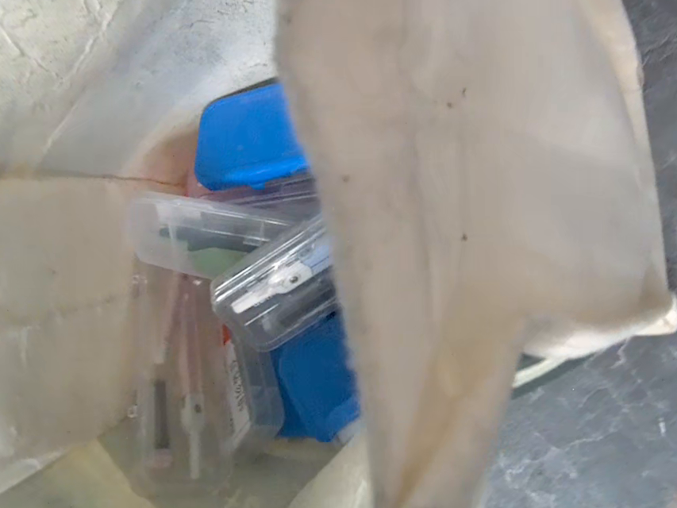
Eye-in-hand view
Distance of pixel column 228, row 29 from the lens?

Approx. 10.2 inches

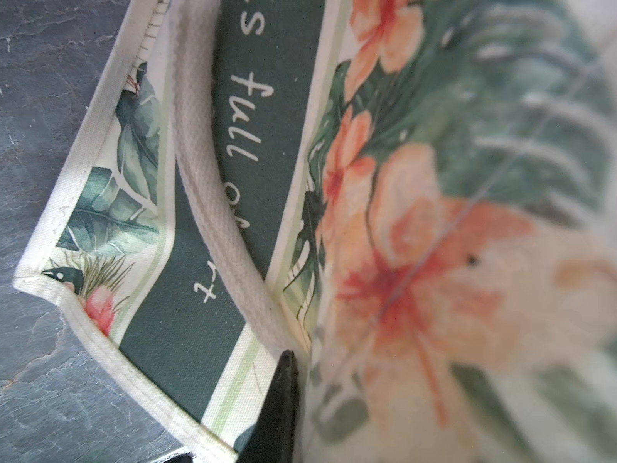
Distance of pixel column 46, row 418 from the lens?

Approx. 9.0 inches

